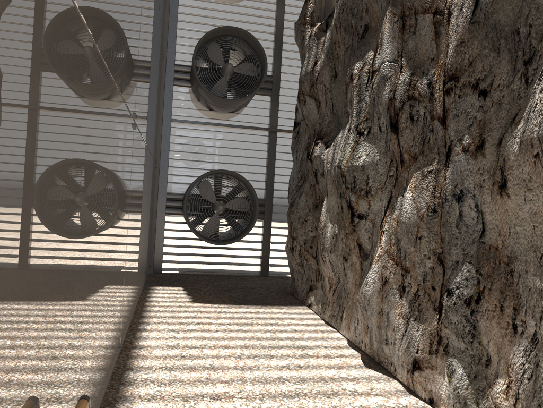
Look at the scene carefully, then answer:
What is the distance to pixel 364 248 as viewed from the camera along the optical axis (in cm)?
603

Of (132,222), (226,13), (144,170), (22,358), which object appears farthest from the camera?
(226,13)

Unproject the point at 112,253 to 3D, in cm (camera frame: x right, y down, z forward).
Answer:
(-129, 40, 382)

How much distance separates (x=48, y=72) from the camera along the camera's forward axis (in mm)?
1666

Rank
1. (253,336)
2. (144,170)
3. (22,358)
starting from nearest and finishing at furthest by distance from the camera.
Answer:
(22,358) < (253,336) < (144,170)

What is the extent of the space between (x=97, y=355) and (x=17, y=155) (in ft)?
7.66

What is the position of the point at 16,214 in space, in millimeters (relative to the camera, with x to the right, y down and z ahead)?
(-771, 33, 1422)

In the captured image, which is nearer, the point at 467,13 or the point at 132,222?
the point at 467,13

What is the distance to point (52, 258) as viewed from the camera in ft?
6.17

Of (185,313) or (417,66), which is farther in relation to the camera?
(185,313)

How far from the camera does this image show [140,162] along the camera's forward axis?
6180 millimetres

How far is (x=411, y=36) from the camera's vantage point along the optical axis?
519cm

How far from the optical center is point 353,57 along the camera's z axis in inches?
266

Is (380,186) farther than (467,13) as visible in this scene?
Yes

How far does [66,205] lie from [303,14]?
810 centimetres

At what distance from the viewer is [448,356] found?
13.6ft

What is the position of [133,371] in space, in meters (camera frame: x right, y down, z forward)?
(-1.37, 1.66, 4.68)

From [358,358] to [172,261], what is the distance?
21.4ft

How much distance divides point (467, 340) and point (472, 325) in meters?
0.17

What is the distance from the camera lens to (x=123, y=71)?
12.3 feet

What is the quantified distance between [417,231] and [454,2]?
7.05 ft

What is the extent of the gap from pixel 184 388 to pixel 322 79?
18.1 feet

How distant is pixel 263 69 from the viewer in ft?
33.9
